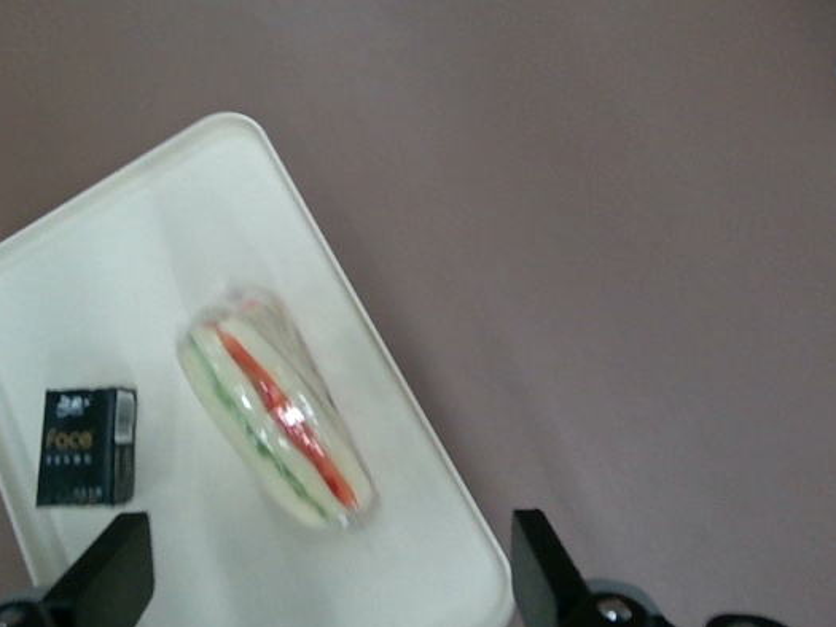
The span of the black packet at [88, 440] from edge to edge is 5.5 cm.
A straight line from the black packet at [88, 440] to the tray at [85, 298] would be 10.8 cm long.
